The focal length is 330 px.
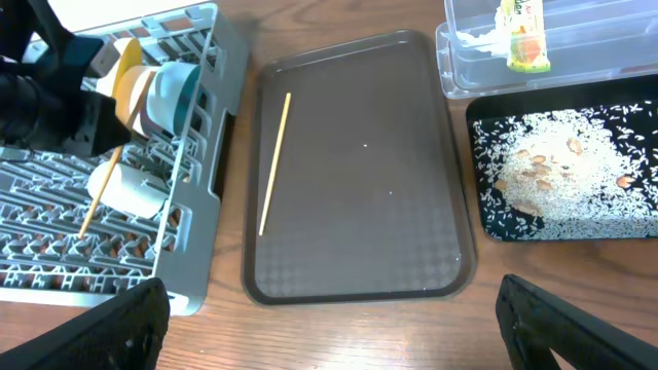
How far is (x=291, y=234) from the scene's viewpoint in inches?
18.56

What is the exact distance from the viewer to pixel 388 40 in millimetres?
541

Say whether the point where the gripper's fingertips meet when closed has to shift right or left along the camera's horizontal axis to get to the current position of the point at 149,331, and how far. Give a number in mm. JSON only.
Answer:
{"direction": "left", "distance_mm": 48}

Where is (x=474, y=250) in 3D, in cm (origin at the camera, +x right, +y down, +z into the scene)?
(17.7, 8.0, 39.6)

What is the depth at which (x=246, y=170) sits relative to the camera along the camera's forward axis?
0.534m

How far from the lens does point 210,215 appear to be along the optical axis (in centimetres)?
49.9

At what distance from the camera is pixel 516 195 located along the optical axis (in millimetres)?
403

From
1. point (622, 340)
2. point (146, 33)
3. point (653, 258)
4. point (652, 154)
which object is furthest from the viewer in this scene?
point (146, 33)

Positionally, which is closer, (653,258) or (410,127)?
(653,258)

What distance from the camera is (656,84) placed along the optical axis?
39.1 centimetres

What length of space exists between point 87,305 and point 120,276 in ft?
0.201

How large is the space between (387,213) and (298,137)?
0.187 metres

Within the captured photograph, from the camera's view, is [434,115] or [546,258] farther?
[434,115]

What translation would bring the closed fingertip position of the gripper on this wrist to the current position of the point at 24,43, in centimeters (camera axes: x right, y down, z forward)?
(-24.2, -14.7, 17.1)

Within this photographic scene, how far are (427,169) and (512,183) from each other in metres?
0.104

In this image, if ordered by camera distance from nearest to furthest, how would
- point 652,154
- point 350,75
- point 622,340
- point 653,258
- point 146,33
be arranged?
point 622,340 → point 653,258 → point 652,154 → point 350,75 → point 146,33

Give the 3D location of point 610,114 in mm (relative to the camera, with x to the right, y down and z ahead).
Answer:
(349, -84, 405)

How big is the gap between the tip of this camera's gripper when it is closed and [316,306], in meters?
0.355

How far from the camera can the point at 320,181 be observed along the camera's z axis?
48.8cm

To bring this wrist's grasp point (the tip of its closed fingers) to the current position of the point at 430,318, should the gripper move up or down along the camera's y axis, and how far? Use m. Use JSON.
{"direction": "down", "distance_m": 0.122}

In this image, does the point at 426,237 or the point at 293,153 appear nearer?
the point at 426,237

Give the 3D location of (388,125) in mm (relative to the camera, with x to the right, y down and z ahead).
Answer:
(91, -84, 489)

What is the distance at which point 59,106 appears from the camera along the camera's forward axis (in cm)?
31.1

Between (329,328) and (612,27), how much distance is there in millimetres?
496

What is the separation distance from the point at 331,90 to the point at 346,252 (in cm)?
26.2

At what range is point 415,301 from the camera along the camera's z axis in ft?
1.297

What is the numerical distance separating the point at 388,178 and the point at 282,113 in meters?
0.213
